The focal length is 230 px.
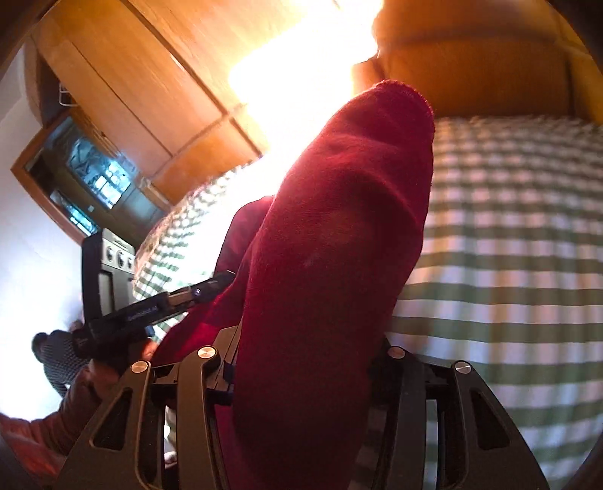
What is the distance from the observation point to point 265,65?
43.1 cm

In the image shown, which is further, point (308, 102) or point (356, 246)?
point (308, 102)

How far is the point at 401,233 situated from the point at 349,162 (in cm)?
3.6

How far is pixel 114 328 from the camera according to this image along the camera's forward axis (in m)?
0.127

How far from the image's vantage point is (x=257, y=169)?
58.2cm

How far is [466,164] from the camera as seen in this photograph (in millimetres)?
213

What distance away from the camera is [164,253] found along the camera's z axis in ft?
1.759

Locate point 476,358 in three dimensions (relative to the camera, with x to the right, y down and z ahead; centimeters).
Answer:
(12.1, 7.4, 11.3)

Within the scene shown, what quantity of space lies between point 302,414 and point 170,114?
854 millimetres

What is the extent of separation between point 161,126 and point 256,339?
886mm

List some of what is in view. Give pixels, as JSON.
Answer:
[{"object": "dark-framed doorway", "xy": [87, 177]}, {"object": "checked cloth", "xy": [509, 264]}]

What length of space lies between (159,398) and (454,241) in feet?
0.764

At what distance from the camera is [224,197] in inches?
21.93

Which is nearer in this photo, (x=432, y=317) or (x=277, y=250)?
(x=277, y=250)

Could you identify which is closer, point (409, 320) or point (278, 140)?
point (409, 320)

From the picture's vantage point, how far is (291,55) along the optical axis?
40.8 cm

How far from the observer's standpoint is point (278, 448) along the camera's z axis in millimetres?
61

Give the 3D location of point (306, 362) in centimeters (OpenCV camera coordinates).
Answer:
(0.2, 3.7, 7.1)
